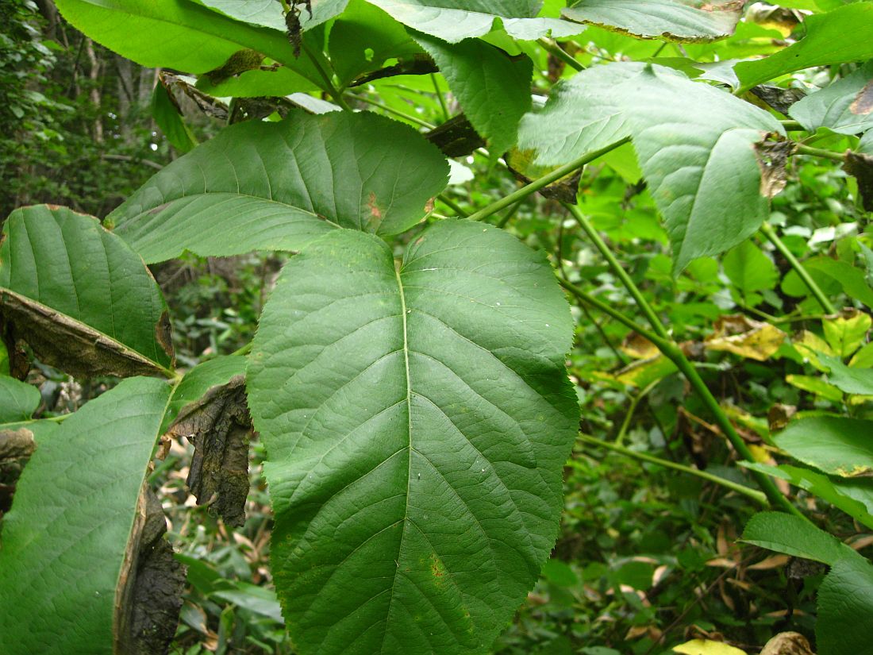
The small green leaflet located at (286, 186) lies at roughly 0.33 m from the camera.
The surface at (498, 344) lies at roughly 0.27 m from the camera.
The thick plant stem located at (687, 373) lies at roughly 0.41 m from the camera.
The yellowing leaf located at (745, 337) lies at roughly 0.51 m from the camera.
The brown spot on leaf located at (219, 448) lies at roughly 0.28 m from the camera.
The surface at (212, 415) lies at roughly 0.28 m from the camera.
